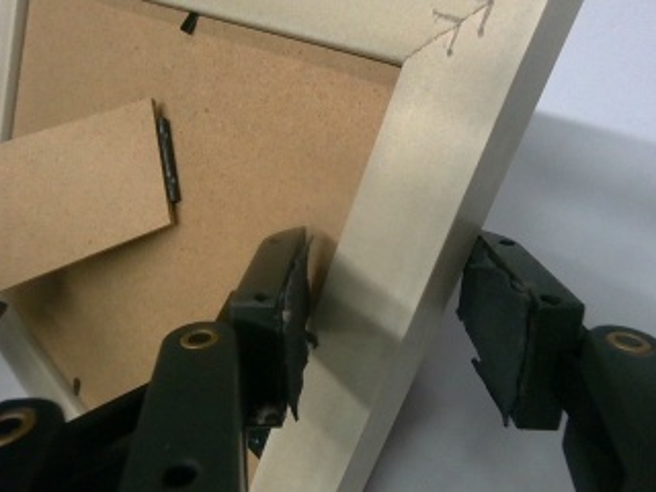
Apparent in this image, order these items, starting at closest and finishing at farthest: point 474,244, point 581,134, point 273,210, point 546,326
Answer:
point 546,326
point 474,244
point 273,210
point 581,134

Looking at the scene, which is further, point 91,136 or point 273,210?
point 91,136

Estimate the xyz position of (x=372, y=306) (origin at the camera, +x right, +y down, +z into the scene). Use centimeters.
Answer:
(0.9, 1.2, 9.1)

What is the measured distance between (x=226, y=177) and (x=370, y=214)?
5.9cm

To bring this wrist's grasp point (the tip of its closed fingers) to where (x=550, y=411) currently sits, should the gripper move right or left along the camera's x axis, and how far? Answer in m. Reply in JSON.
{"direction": "right", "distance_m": 0.025}

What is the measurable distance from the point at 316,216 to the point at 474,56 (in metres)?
0.049

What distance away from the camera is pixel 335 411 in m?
0.096

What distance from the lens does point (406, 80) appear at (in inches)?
3.38

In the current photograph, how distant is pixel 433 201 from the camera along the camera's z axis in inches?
3.30

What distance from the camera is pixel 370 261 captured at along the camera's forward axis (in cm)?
9.1

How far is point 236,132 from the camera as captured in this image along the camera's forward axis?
0.428 feet

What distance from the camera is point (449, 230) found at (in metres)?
0.083

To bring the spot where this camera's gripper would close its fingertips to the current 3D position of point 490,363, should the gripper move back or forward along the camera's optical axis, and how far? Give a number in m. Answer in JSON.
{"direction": "back", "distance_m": 0.029}

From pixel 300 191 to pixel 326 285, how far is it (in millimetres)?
27

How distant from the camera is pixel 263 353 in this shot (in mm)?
73

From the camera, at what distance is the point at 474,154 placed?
0.079 m

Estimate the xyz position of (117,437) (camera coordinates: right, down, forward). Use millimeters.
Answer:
(-29, 27, 63)

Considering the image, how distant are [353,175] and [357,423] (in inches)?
2.10

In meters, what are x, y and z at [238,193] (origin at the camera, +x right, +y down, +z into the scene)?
(-0.026, -0.015, 0.130)

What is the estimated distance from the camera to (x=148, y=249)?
0.167 m

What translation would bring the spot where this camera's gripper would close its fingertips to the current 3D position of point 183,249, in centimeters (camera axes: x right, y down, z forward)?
(-6.1, -0.5, 4.0)

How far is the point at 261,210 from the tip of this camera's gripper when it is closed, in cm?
3.7

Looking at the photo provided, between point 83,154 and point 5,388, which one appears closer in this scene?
point 83,154

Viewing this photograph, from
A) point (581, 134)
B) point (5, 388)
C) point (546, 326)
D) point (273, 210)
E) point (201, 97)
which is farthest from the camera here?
point (5, 388)

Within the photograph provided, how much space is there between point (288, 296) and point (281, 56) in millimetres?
68

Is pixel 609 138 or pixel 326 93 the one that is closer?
pixel 326 93

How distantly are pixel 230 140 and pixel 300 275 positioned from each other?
0.063 m
